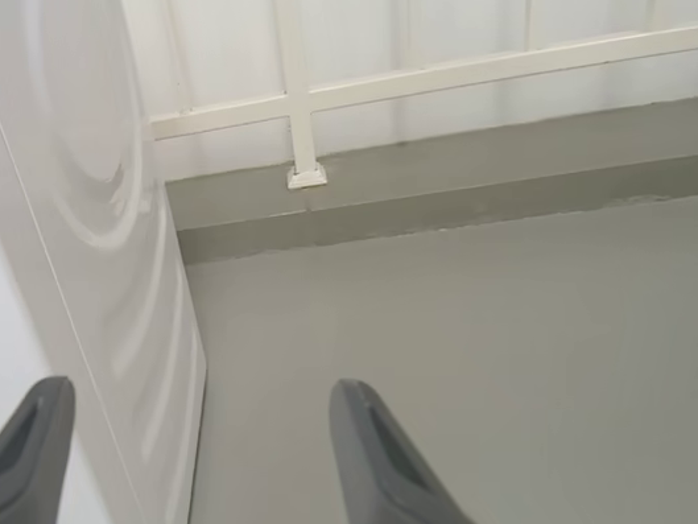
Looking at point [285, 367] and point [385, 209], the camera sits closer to point [285, 367].
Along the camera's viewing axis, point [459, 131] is 133.9 centimetres out.
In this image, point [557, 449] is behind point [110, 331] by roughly 26.1 centimetres.
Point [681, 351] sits 84.9 centimetres from the camera.
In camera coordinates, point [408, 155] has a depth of 128.4 centimetres.
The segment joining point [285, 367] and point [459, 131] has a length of 67.5 centimetres.
